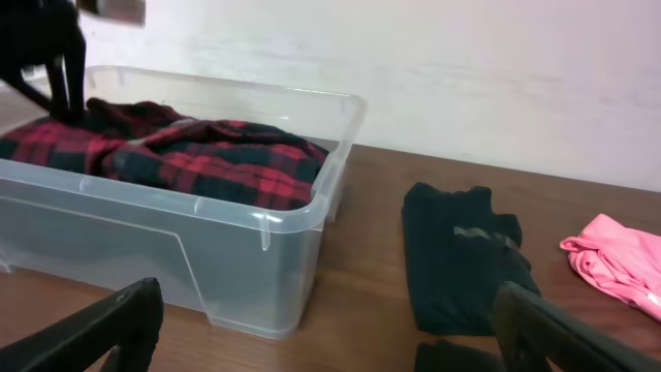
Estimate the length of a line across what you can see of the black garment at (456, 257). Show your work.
Real size ≈ 11.2 cm
Edge pixels: (405, 262), (520, 253)
Apparent size = √((520 - 405)² + (262 - 253)²) = 115 px
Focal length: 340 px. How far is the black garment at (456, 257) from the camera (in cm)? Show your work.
Depth = focal length · real size / apparent size = 340 · 11.2 / 115 = 33.1 cm
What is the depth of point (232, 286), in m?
0.24
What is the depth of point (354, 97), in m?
0.42
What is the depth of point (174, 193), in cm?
20.5
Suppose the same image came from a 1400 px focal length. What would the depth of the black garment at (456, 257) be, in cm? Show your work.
Depth = focal length · real size / apparent size = 1400 · 11.2 / 115 = 136.3 cm
